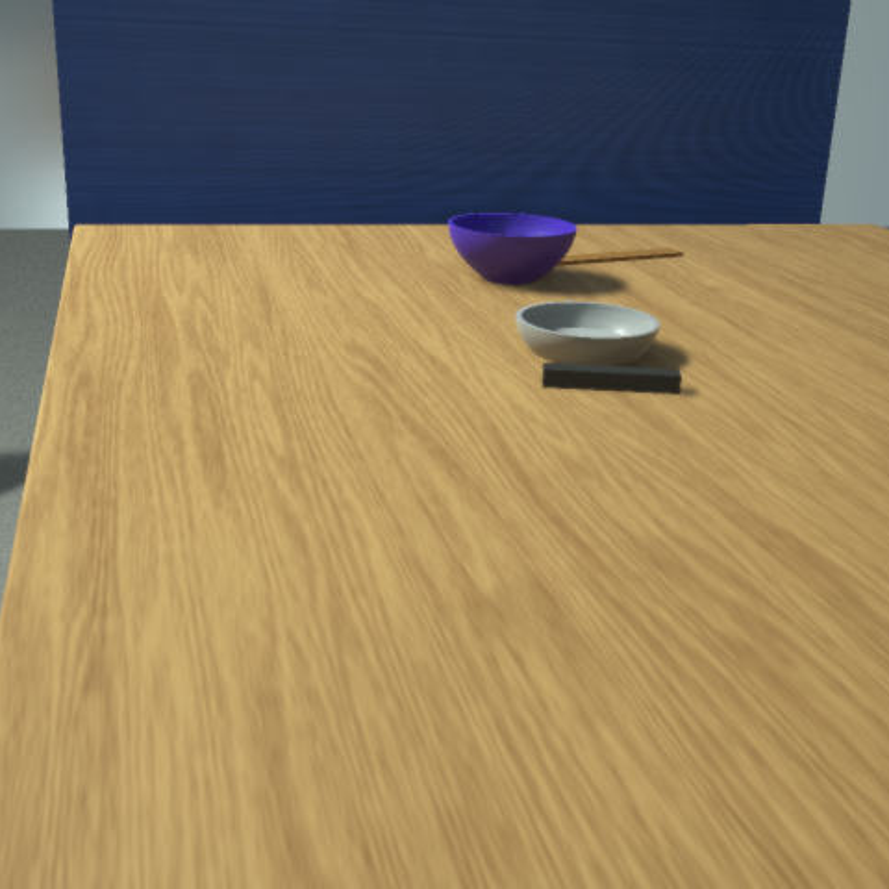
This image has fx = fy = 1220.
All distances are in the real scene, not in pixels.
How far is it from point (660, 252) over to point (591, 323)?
26.4 cm
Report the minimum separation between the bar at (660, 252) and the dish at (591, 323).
18.7 cm
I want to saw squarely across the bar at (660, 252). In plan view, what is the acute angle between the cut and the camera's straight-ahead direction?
28°
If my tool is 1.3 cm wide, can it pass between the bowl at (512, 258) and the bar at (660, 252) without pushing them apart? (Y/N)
Y
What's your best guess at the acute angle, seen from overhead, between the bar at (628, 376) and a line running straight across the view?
3°
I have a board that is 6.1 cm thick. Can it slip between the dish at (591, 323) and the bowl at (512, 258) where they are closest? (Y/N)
Y
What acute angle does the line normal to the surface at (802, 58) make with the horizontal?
0°
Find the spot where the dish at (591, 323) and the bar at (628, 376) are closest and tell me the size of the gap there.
2.3 cm
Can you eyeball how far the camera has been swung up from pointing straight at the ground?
70°
